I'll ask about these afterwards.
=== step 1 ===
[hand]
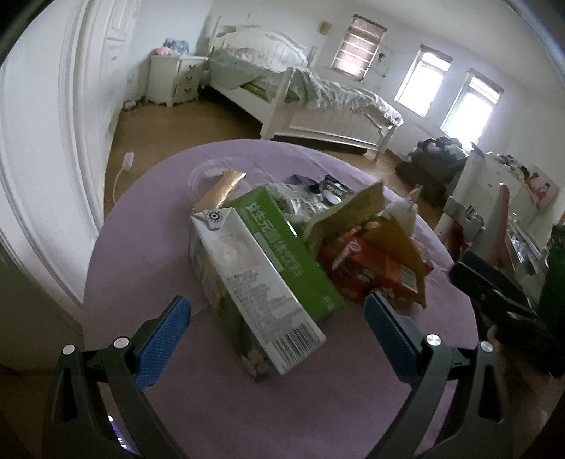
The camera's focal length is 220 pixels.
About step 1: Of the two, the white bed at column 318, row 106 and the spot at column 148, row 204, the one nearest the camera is the spot at column 148, row 204.
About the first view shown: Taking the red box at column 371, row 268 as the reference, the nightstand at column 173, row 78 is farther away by 59in.
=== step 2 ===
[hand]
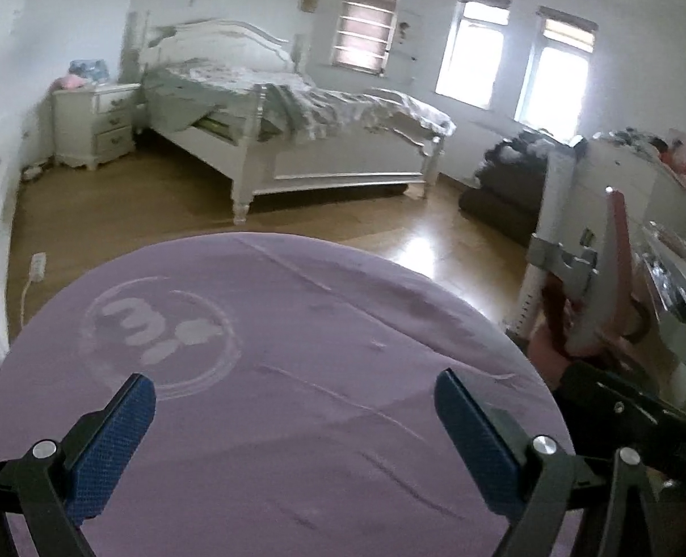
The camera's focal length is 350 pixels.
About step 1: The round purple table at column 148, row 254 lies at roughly 6in from the camera.
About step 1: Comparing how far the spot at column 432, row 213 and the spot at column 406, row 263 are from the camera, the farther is the spot at column 432, row 213.
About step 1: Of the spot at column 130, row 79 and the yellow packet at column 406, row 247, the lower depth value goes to the yellow packet at column 406, row 247.
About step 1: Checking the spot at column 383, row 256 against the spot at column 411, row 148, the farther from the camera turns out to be the spot at column 411, row 148.
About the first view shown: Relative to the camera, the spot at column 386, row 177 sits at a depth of 91in.
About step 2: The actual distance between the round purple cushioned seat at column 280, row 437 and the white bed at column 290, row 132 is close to 63in.
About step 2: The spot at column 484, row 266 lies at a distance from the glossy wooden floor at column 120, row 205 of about 86in.
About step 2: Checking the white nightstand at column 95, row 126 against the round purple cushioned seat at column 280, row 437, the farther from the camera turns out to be the white nightstand.
